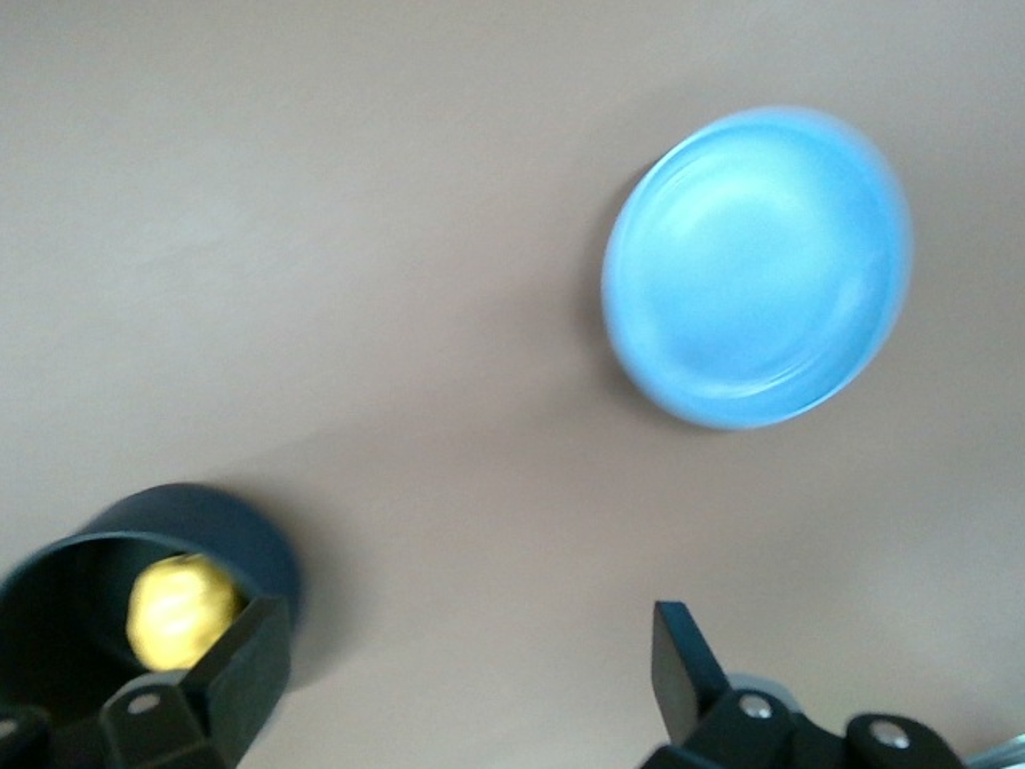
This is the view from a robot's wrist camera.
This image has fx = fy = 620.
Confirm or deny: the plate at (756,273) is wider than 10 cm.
Yes
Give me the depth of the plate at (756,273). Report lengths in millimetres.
419
